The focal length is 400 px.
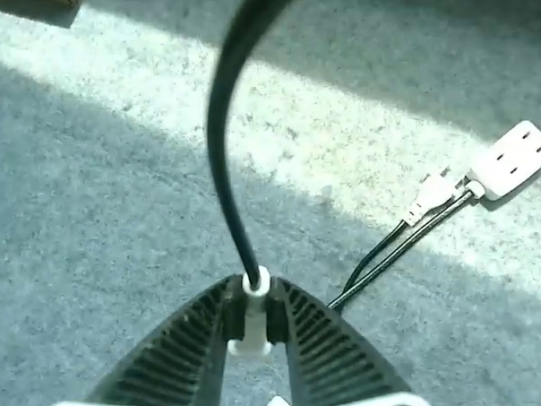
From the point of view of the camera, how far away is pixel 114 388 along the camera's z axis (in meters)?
0.080

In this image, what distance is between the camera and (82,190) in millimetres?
311

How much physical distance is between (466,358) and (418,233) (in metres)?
0.082

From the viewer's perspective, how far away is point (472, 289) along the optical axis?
258 millimetres

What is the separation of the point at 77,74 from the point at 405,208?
277mm

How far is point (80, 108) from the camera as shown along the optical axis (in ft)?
1.074

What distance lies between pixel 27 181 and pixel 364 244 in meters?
0.260

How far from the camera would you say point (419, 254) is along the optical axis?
0.268 metres

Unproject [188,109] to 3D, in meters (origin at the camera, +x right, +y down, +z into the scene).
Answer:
(-0.063, -0.072, 0.314)

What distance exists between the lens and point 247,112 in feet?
1.008

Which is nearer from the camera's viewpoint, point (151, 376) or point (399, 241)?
point (151, 376)

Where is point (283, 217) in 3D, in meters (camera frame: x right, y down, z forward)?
(0.009, 0.010, 0.286)

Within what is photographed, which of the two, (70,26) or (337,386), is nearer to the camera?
(337,386)

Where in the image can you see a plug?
(249, 336)

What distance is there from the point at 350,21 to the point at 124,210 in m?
0.224

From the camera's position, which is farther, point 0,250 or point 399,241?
point 0,250

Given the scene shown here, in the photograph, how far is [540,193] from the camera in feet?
0.874

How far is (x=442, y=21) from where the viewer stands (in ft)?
0.992
